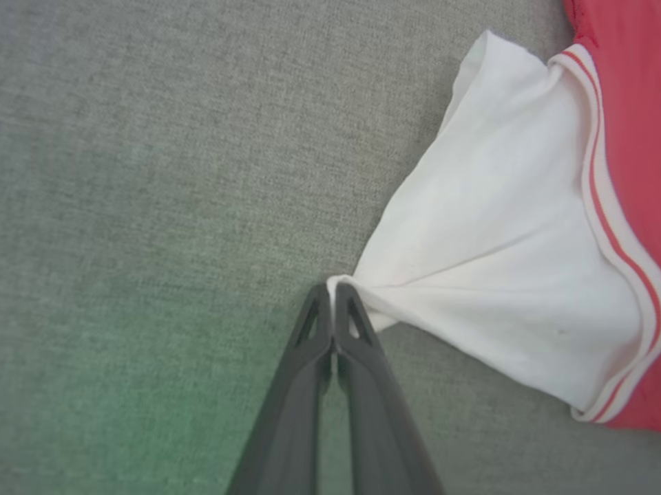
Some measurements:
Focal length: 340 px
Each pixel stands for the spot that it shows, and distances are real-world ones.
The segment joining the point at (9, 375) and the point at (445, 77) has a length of 16.1 cm.
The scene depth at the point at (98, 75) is 9.8 cm.
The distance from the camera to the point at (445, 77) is 12.4 cm.
